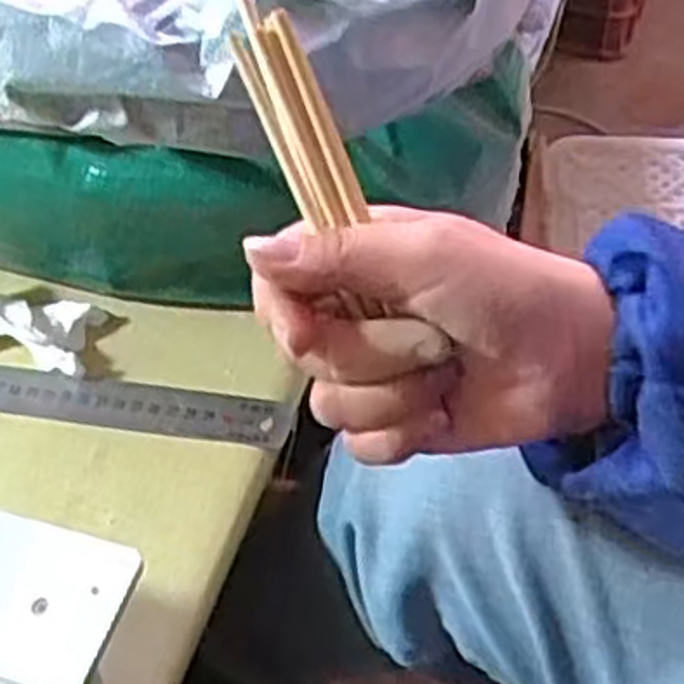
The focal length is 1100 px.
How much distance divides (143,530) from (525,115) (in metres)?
0.30

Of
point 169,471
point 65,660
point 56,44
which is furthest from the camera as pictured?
point 169,471

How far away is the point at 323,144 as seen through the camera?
14.58 inches

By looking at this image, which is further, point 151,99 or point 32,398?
point 32,398

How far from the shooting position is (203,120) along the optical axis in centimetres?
47.0

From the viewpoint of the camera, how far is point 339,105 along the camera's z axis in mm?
481

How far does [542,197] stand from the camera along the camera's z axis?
1.18 meters

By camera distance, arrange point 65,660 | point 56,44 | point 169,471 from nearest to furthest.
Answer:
point 65,660 → point 56,44 → point 169,471

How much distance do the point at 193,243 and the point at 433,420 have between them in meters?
0.23

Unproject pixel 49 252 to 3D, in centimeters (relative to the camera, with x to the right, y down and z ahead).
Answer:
(-16.0, -4.9, 59.3)

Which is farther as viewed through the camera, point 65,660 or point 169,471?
point 169,471

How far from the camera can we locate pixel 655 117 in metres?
1.68

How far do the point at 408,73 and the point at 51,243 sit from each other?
0.23 metres

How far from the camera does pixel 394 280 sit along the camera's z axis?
0.36 m

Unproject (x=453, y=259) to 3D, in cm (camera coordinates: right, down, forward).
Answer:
(3.6, -2.7, 36.0)

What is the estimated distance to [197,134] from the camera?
0.48 m

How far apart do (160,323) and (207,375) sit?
4.7cm

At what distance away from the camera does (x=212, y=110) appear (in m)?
0.47

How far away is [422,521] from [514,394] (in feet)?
0.37

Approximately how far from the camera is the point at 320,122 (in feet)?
1.21

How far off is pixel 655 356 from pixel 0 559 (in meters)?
0.26

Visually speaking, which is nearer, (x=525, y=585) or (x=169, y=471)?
(x=525, y=585)

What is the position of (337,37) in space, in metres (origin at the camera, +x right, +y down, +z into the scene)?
(-0.002, -0.126, 0.449)
